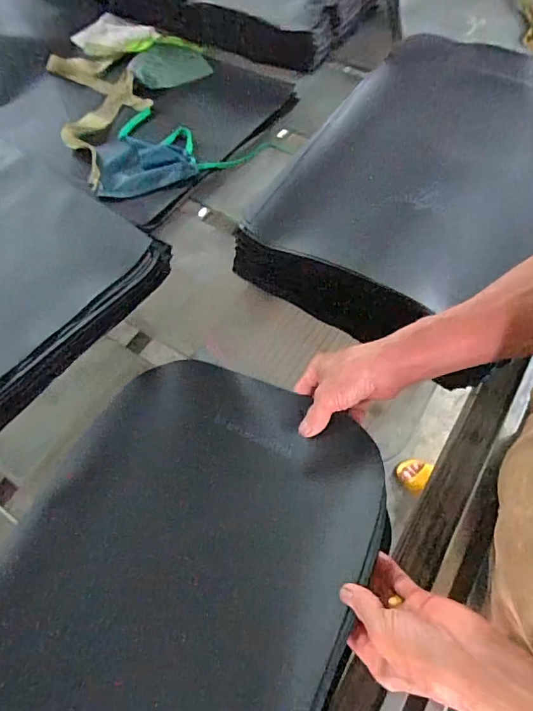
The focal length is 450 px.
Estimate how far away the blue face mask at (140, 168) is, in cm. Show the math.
Edge pixels: (94, 192), (197, 165)
Real size ≈ 16.6 cm
Apparent size = √((197 - 94)² + (192 - 165)²) = 106 px
Distance from the camera = focal length × real size / apparent size = 450 × 16.6 / 106 = 70.5 cm
